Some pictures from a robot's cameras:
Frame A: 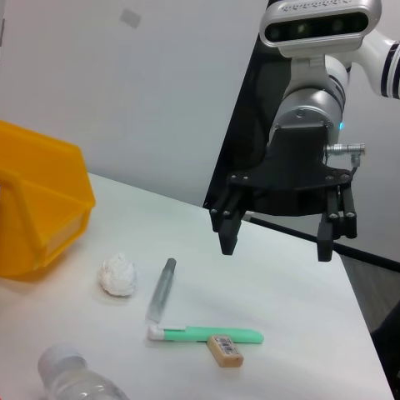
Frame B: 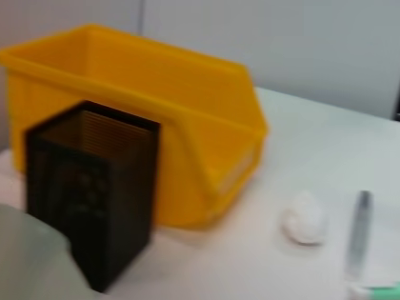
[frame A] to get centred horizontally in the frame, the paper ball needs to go right.
